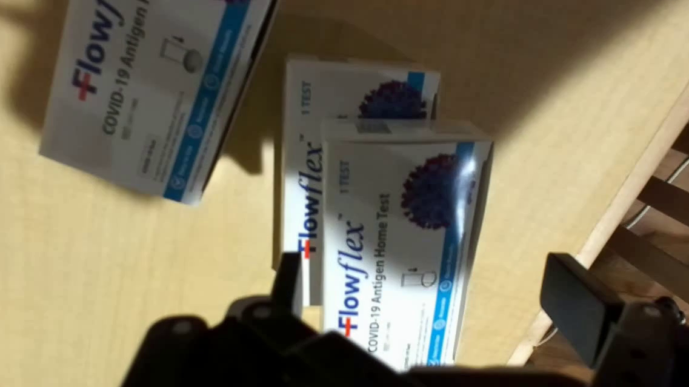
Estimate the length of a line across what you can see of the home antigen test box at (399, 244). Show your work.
Actual span ≈ 6.4 cm
Edge pixels: (323, 244), (476, 246)
Apparent span = sqrt((476 - 323)^2 + (246 - 244)^2) = 153 px
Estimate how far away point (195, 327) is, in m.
0.108
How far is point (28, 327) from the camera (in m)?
0.249
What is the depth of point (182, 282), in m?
0.250
